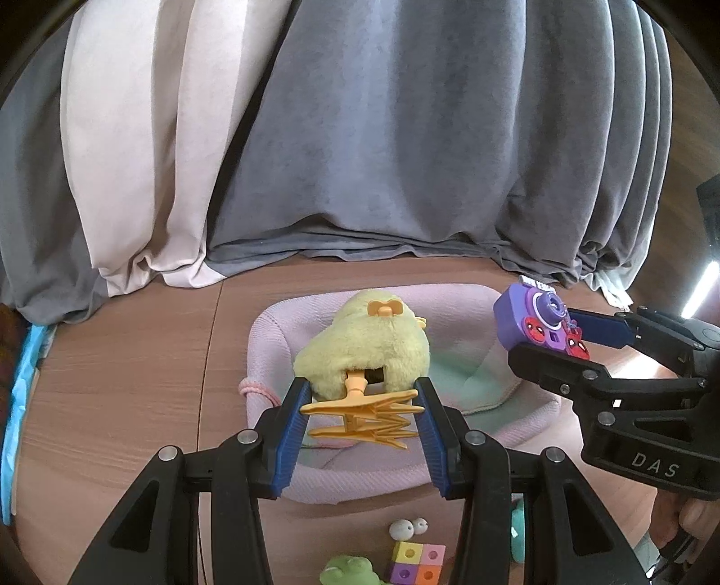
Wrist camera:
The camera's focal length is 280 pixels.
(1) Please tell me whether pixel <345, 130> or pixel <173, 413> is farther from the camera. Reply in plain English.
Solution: Of the two, pixel <345, 130> and pixel <173, 413>, the farther is pixel <345, 130>.
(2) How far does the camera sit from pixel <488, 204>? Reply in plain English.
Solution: Along the camera's viewing axis, pixel <488, 204> is 16.4 inches out.
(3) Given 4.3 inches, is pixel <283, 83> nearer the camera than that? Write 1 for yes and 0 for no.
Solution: 0
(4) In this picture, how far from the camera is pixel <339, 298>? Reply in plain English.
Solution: Pixel <339, 298> has a depth from the camera of 8.5 inches.
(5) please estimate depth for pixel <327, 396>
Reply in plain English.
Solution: Seen from the camera, pixel <327, 396> lies at a depth of 4.3 inches.
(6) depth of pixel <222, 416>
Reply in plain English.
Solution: Pixel <222, 416> has a depth from the camera of 9.7 inches.
